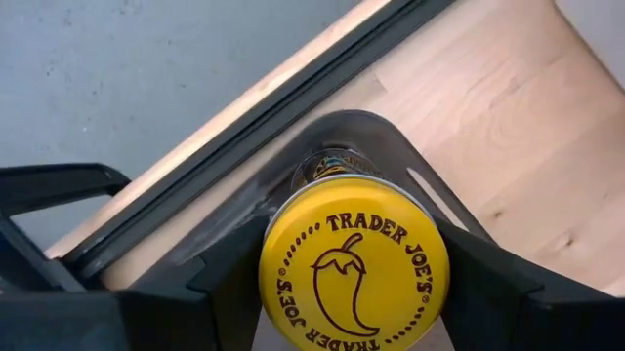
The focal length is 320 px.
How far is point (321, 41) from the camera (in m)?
0.17
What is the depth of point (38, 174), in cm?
22.2
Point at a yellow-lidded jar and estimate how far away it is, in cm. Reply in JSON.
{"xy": [354, 263], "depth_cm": 7.4}
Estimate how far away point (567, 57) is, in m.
0.19
